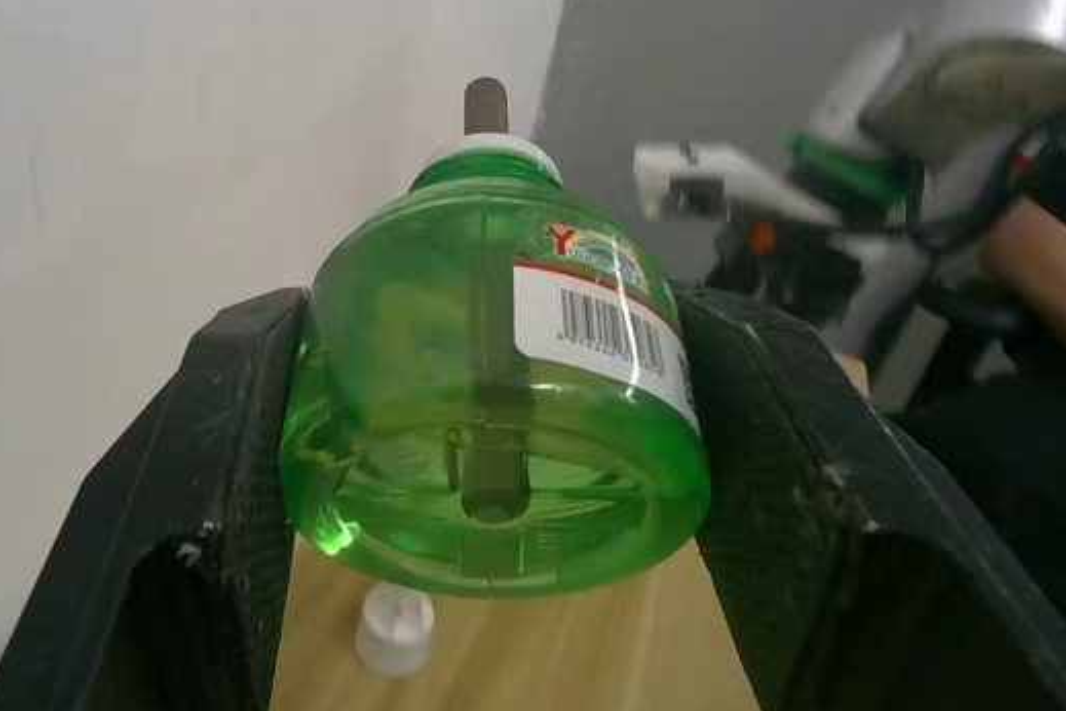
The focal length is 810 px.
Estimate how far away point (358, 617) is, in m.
0.291
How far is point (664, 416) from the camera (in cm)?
7.2
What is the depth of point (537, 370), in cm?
6.9
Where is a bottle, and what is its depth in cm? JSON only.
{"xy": [493, 401], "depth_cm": 6.8}
